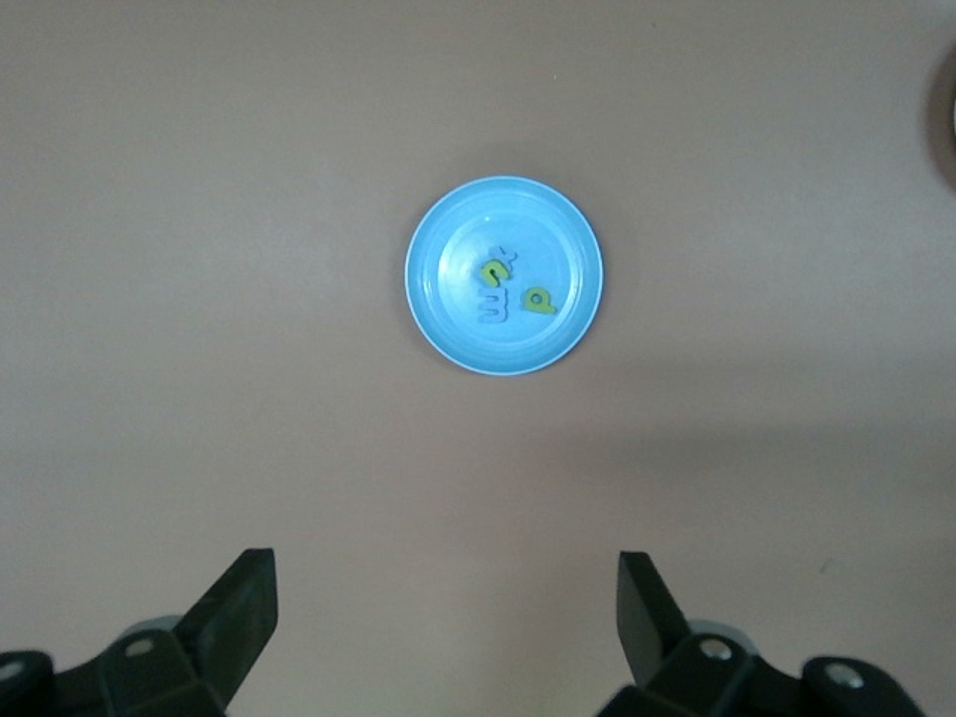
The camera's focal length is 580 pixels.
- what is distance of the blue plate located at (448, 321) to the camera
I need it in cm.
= 60.6
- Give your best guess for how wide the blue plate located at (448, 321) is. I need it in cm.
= 20.1
